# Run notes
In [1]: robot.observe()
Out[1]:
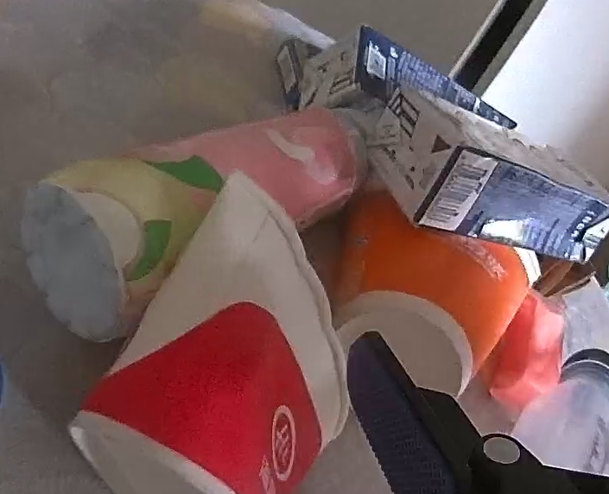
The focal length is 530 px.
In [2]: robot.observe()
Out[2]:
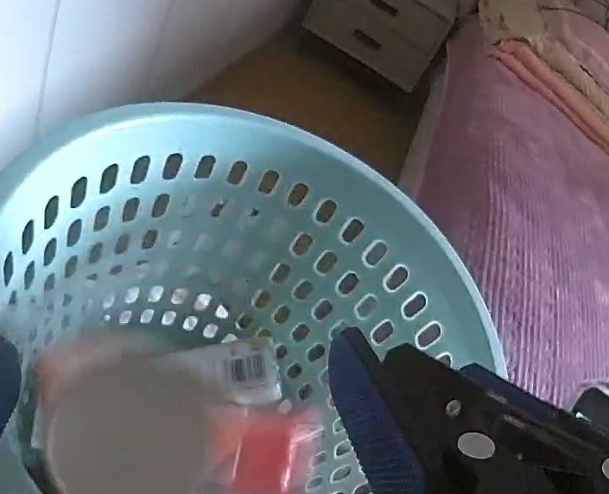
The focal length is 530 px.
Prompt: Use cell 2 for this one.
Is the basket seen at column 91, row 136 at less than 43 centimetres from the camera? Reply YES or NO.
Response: YES.

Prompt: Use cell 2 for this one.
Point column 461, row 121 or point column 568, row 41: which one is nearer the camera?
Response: Point column 461, row 121.

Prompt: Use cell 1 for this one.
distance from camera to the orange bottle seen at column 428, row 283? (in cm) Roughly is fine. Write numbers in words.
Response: Nineteen centimetres.

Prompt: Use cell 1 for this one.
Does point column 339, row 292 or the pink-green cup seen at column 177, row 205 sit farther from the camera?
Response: Point column 339, row 292.

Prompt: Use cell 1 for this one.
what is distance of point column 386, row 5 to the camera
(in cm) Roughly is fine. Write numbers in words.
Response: Seventy-seven centimetres.

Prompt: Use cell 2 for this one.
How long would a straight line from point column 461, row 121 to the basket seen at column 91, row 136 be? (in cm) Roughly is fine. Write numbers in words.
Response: Ninety-four centimetres.

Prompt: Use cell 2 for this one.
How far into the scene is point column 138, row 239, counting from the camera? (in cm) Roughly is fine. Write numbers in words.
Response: Thirty-two centimetres.

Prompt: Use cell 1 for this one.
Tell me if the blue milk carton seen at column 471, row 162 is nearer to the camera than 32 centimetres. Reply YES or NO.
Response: YES.

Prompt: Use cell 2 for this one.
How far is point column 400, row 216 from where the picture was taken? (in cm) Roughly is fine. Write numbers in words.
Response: Thirty-two centimetres.

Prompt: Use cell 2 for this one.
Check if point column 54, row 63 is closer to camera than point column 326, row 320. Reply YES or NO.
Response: NO.

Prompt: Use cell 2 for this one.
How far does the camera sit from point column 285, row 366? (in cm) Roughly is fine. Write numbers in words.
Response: Forty centimetres.

